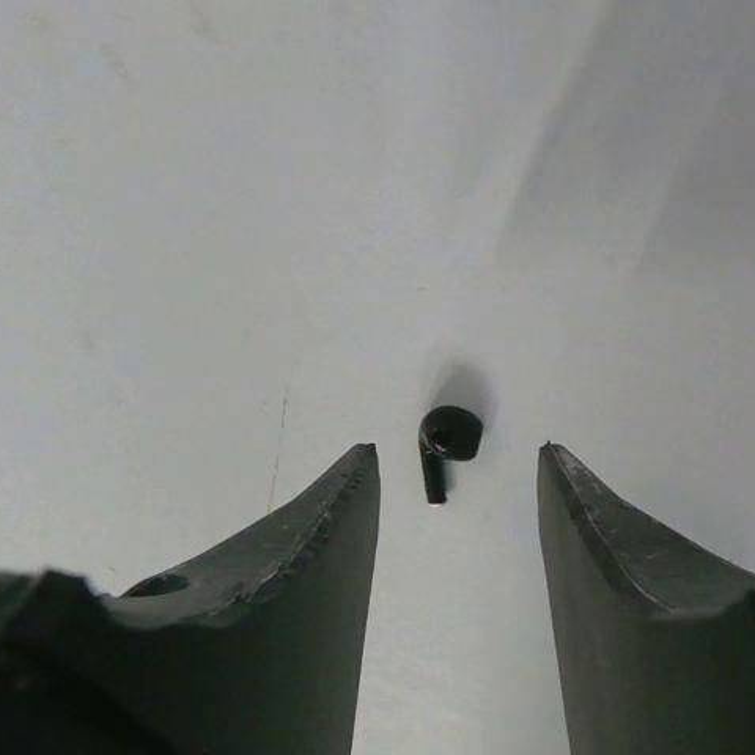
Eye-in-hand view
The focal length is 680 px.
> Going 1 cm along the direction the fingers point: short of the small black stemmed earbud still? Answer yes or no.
yes
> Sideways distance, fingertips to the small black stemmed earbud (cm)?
left 0.2 cm
